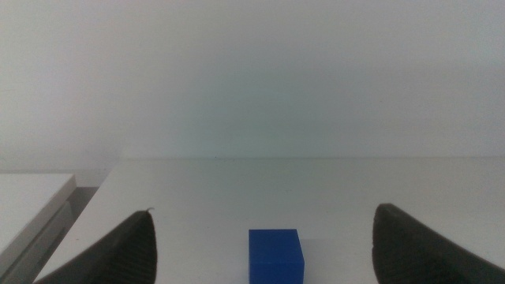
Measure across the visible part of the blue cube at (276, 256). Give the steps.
True span ≈ 5.0 cm
Edges: (248, 256), (302, 256)
Span in the image = 302 - 248 = 54 px
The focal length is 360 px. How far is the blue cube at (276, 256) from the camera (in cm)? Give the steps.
Depth = focal length · true span / span in the image = 360 · 5.0 / 54 = 33.3 cm
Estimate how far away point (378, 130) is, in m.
0.634
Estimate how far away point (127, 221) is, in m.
0.106
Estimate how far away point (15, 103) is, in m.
0.606
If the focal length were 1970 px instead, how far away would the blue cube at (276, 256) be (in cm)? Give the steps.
Depth = focal length · true span / span in the image = 1970 · 5.0 / 54 = 182.4 cm
